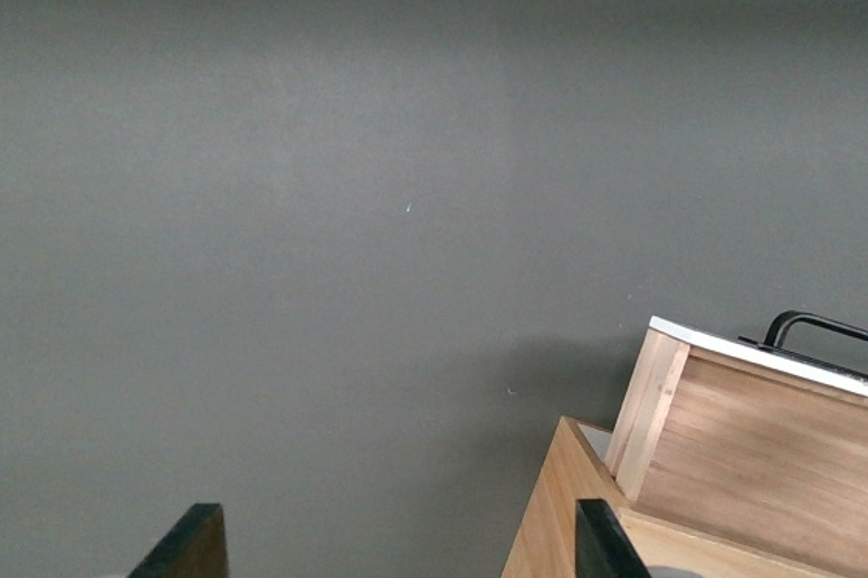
Query: How far ahead along the tool axis is the black bar handle at [785, 321] from the TCP?
Result: About 27.1 centimetres
Query: hmm, the black bar handle at [785, 321]... left of my hand or right?
Result: Right
Query: Robot, how far up or down in your own frame do you need to shift to line up with the black bar handle at [785, 321]?
Result: Up: 3.3 centimetres
